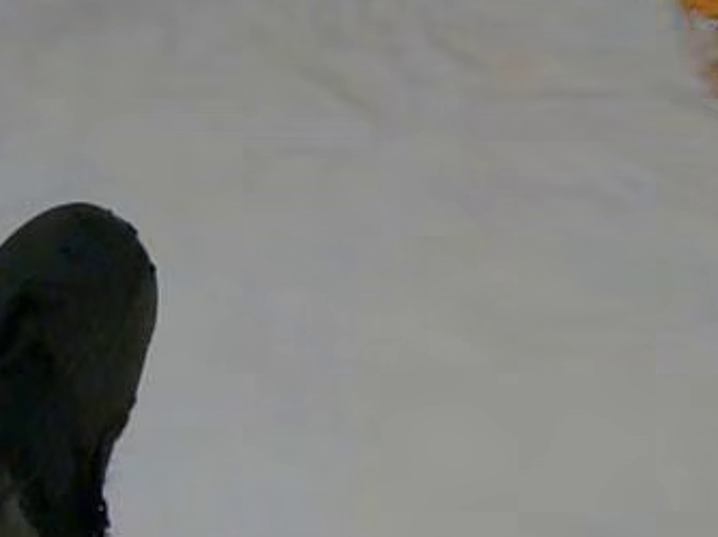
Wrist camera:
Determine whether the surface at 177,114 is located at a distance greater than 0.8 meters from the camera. No.
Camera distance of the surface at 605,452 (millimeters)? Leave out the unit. 347
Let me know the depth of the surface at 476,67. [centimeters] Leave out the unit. 67.9
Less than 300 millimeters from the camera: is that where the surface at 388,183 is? No.
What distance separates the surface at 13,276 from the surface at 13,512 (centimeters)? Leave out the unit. 2.3
